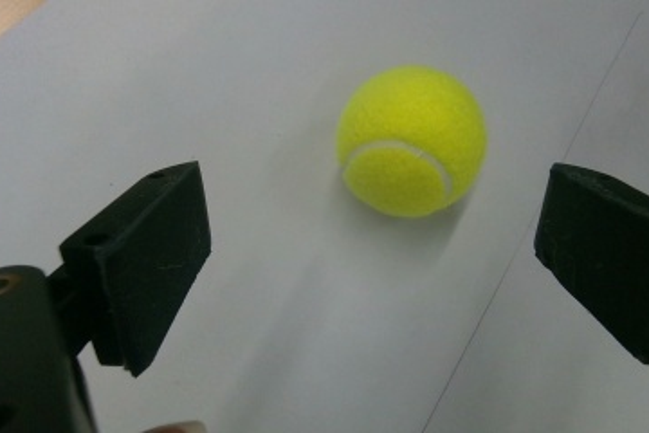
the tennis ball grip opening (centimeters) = 6.1
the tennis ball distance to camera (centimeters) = 14.7
